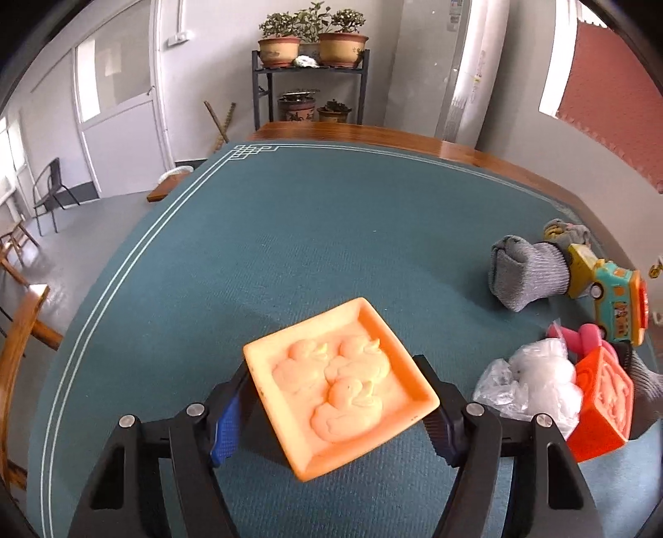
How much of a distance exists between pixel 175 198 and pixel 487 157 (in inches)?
25.67

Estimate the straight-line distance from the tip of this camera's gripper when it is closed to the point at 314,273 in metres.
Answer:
0.073

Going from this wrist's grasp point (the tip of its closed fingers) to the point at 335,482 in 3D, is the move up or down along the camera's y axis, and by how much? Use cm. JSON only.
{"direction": "down", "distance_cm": 5.7}

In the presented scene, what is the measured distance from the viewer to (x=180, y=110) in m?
1.256

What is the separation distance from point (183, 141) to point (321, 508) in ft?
7.113

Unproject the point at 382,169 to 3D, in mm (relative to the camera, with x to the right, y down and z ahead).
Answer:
(66, -165, 316)

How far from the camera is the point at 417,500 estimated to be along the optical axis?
90 mm

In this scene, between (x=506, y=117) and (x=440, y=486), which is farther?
(x=506, y=117)

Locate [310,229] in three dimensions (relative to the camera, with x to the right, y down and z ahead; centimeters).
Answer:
(-2.1, -5.4, 21.8)

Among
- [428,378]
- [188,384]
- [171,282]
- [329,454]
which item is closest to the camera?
[329,454]

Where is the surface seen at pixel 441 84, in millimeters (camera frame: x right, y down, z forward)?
(482, -924, 783)

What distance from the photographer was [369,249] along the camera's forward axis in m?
0.205

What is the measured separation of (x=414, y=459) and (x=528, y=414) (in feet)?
0.207

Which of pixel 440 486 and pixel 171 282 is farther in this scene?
pixel 171 282

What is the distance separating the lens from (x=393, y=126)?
1.139 m

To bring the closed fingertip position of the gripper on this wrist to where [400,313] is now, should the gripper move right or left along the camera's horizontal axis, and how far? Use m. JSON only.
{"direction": "right", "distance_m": 0.045}

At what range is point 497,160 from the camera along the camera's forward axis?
1.563 ft

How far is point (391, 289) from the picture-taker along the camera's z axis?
179 millimetres

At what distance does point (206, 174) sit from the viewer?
298 millimetres

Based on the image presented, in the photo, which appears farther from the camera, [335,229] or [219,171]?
[219,171]

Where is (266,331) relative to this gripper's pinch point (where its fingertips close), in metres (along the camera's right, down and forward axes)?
(-0.041, -0.010, 0.021)

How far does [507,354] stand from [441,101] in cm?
119.0

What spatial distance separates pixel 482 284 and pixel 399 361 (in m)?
0.147

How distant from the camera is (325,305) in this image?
0.546 feet

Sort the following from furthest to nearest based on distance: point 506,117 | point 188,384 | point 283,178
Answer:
point 506,117
point 283,178
point 188,384

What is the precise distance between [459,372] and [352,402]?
96 mm

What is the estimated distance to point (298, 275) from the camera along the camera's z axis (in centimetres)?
18.2
